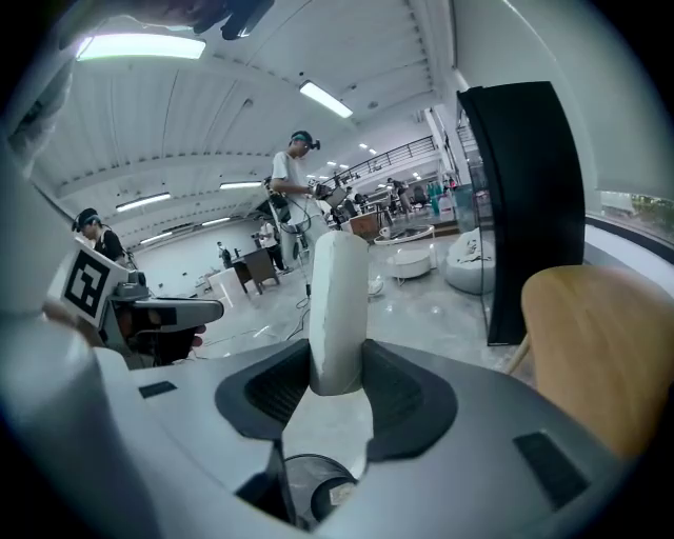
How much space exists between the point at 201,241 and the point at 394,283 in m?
6.968

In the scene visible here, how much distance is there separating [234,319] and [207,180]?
11.390ft

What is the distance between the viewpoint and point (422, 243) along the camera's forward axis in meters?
2.497

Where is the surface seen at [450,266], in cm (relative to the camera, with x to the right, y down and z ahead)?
(89.2, 0.2, 111.4)

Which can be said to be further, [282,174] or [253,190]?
[253,190]

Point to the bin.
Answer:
[312,481]

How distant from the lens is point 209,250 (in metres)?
5.268

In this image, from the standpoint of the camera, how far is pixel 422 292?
122.0cm

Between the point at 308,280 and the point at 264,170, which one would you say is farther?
the point at 264,170

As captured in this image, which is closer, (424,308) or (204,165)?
(424,308)

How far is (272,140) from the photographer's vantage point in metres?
2.661

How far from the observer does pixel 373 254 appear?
2.876 metres

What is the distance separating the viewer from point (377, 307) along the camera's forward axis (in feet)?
4.079

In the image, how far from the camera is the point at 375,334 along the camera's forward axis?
0.966 m

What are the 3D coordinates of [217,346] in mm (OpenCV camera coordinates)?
(-1243, 831, 1319)

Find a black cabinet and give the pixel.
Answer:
(521,210)

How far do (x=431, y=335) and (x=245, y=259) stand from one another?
2.769 metres

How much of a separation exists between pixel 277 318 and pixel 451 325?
5.090ft

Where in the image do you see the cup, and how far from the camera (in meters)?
[337,299], 0.098 meters

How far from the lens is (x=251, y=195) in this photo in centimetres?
512.5
